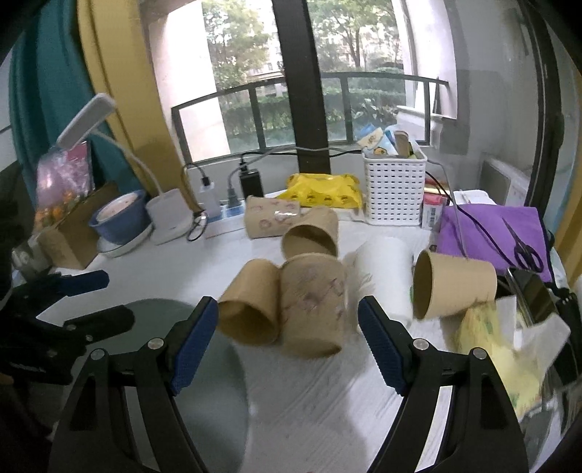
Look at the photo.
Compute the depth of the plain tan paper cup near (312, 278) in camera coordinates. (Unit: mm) About 193 millimetres.
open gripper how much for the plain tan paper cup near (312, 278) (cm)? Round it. 6 centimetres or so.
